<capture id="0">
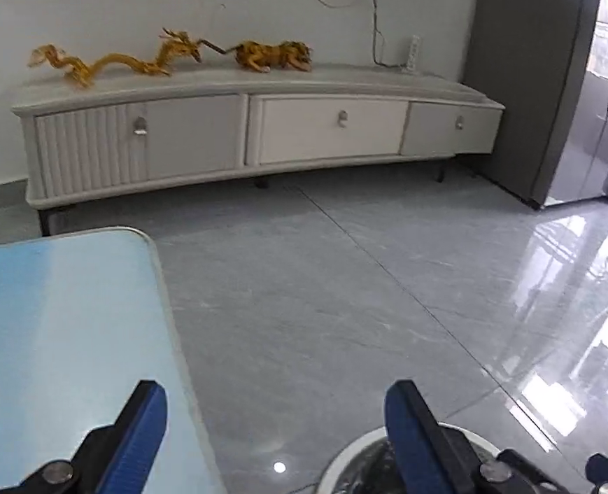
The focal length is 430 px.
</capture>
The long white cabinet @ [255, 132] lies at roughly 1.23m from the camera.
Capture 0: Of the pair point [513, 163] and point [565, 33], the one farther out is point [513, 163].
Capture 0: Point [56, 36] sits 1.01m from the camera.
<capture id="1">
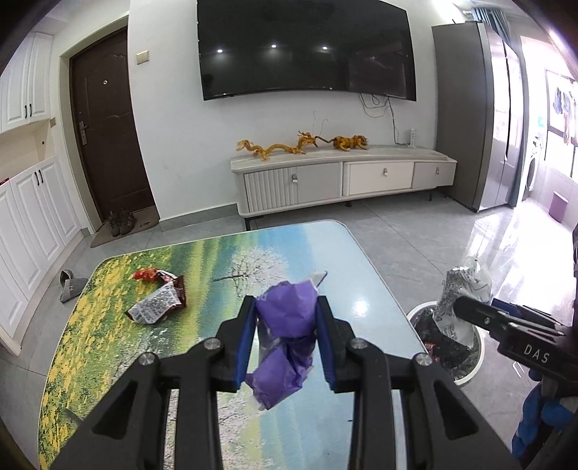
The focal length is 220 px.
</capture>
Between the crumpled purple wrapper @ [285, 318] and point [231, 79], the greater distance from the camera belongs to point [231, 79].
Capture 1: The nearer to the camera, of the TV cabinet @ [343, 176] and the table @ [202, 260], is the table.
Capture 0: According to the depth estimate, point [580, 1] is 1.23m from the camera.
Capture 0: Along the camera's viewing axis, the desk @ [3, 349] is 0.22m out.
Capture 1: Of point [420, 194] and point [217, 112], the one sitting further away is point [420, 194].
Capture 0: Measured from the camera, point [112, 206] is 1.26m away.
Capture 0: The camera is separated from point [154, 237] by 1.15m.
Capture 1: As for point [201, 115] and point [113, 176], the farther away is point [113, 176].
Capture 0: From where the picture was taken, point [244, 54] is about 1.23m away.
